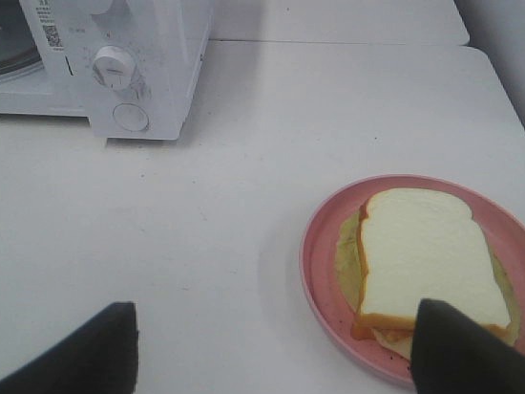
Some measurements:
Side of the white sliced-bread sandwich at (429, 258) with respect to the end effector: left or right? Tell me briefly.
From the hand's current position, the white sliced-bread sandwich at (429, 258) is to the right.

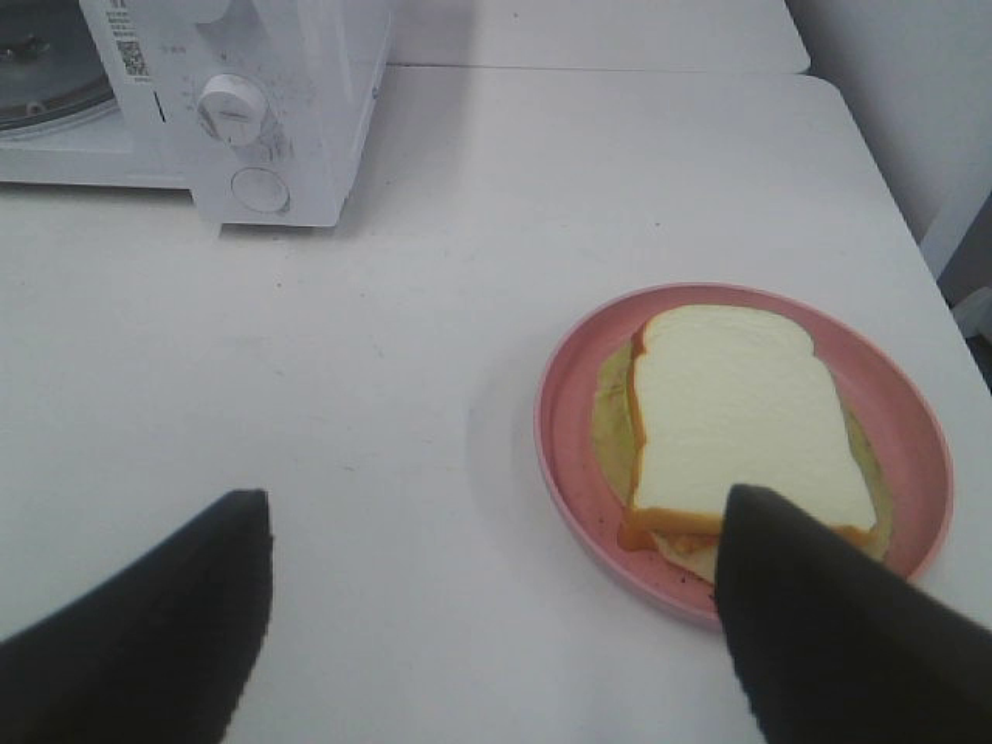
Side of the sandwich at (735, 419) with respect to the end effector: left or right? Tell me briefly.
From the hand's current position, the sandwich at (735, 419) is to the right.

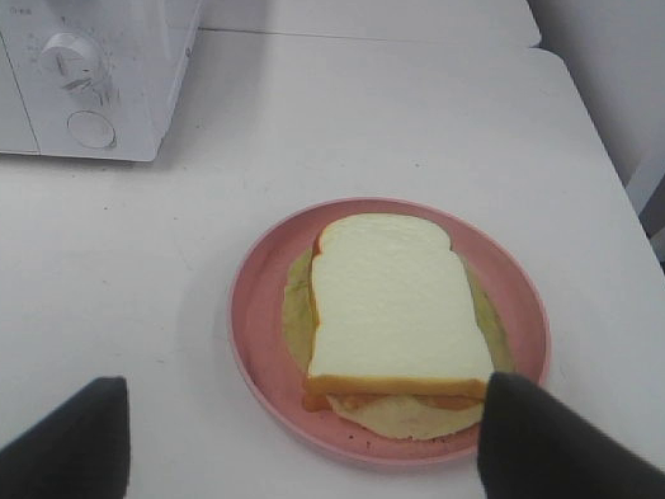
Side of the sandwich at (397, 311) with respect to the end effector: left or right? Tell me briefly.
From the hand's current position, the sandwich at (397, 311) is to the right.

